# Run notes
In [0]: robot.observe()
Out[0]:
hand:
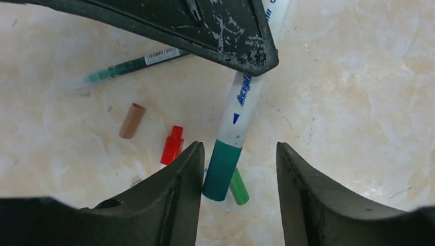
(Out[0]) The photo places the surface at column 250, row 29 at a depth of 10.3cm.
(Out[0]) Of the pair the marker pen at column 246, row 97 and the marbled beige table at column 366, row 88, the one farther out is the marbled beige table.
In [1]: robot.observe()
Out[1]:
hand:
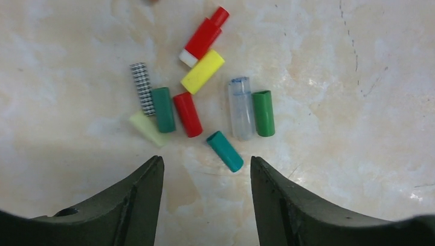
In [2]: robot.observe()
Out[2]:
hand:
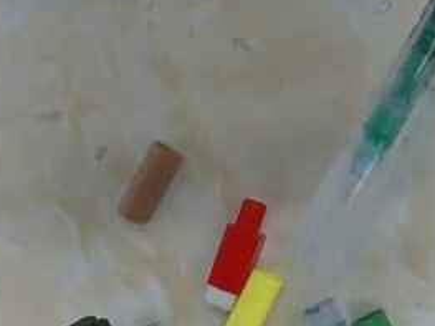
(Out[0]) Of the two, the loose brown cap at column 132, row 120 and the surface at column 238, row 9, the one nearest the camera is the surface at column 238, row 9.
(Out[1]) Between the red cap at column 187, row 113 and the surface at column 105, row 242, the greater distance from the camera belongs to the red cap at column 187, row 113.
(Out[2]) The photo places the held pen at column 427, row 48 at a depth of 13.4cm.
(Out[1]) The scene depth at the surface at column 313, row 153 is 19.3cm.
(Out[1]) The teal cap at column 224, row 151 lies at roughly 18.4cm from the camera.
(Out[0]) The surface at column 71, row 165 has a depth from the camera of 27.7cm.
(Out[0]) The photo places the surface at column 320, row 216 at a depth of 6.4cm.
